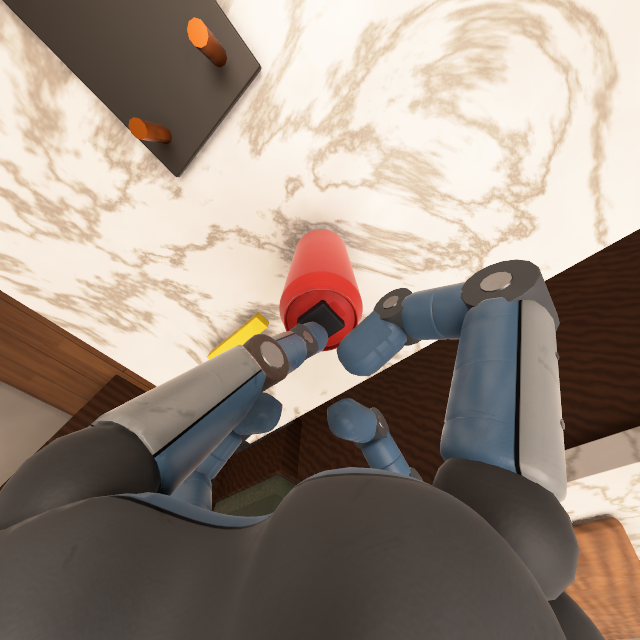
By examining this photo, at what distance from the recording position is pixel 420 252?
320mm

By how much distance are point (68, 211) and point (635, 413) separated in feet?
3.76

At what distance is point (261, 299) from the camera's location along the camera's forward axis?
0.36 m

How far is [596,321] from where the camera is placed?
0.76 meters

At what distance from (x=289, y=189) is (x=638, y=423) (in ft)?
2.97

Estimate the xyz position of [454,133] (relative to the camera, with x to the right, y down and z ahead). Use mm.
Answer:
(141, -195, 255)

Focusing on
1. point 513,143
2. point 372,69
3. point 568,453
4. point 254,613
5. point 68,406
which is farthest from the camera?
point 68,406

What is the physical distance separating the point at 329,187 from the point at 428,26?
0.15 meters

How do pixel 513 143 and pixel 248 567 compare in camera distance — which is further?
pixel 513 143

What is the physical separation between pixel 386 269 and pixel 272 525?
331 mm

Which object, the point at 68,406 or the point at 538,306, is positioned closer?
the point at 538,306

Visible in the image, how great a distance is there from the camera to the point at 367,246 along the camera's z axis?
317mm

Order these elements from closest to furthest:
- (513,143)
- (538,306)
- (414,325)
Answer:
(538,306), (414,325), (513,143)

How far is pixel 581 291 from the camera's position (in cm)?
84.6

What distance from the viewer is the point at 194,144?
0.26 metres

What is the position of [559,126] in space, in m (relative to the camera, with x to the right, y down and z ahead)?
(0.247, -0.199, 0.251)

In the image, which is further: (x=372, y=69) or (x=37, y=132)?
(x=37, y=132)

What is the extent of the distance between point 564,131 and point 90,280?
0.61 m

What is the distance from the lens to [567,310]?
834mm

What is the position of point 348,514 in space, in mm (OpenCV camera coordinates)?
(3, 22, 28)

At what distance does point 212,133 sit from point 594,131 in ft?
1.30

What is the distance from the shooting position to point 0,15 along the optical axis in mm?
217

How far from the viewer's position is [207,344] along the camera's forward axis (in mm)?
405
